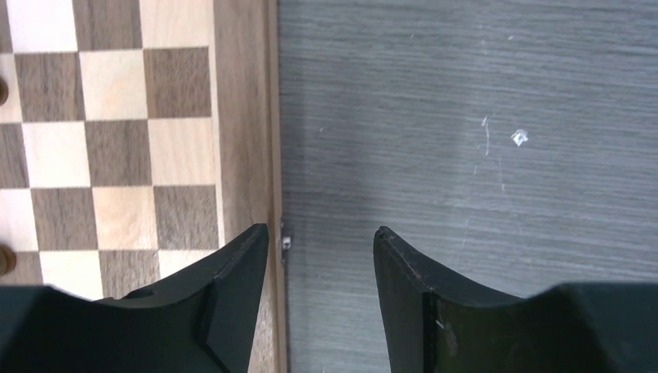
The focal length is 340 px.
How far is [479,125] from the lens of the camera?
0.17 meters

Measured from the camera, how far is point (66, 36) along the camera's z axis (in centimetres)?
14.6

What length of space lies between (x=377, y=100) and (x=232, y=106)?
0.233ft

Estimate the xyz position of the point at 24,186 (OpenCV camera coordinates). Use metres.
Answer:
(-0.141, -0.002, 0.156)

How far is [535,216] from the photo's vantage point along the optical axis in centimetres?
17.2

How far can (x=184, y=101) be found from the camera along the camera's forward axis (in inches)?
5.85

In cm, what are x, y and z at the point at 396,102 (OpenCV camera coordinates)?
(3.6, -4.4, 16.9)

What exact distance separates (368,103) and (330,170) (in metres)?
0.04

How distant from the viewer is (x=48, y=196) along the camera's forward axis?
15.6cm

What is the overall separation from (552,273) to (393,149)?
10.7 centimetres

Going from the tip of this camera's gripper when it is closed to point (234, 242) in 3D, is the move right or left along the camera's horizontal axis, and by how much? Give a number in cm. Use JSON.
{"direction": "left", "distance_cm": 2.9}

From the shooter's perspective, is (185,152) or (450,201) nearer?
(185,152)

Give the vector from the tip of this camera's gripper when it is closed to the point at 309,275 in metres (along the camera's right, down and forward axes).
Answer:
(-0.005, 0.028, 0.033)

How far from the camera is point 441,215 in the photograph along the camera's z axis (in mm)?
175

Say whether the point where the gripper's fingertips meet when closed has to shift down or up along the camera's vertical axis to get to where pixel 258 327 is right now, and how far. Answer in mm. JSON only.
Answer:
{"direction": "down", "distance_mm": 48}

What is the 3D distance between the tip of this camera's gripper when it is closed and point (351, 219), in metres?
0.03

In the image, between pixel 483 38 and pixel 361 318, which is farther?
pixel 361 318

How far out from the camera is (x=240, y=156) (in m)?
0.15

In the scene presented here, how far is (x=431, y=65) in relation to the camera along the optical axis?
16.6 centimetres

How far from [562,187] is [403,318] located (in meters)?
0.13

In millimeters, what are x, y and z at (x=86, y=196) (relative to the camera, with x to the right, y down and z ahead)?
(-111, 3, 155)

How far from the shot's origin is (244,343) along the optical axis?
109mm

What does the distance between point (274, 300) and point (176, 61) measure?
118 millimetres

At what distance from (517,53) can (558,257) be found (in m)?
0.11

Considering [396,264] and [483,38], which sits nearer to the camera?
[396,264]
